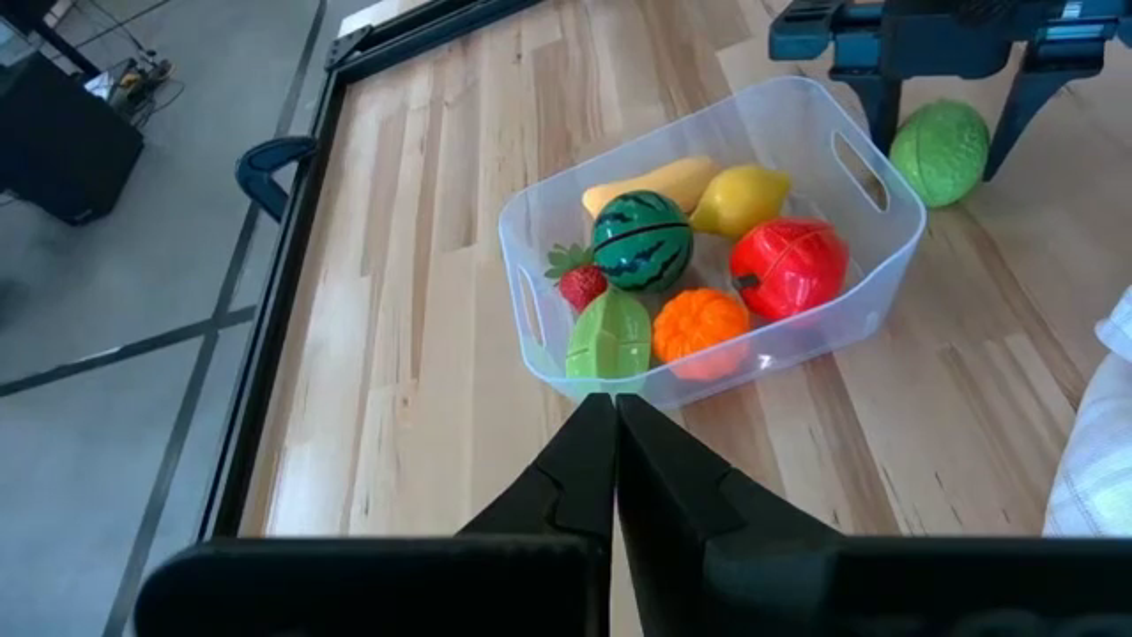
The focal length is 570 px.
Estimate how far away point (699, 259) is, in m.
0.374
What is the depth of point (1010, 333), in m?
0.284
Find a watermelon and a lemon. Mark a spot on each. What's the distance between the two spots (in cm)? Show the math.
Watermelon: at (641, 239), depth ≈ 33.3 cm
Lemon: at (743, 200), depth ≈ 34.0 cm
Difference across the image ≈ 6.7 cm
Depth difference = 34.0 − 33.3 = 0.7 cm
Distance = √(difference across the image² + depth difference²) = √(6.7² + 0.7²) = 6.7 cm
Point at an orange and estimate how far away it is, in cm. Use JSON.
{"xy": [697, 328], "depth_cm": 30.6}
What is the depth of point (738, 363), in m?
0.295
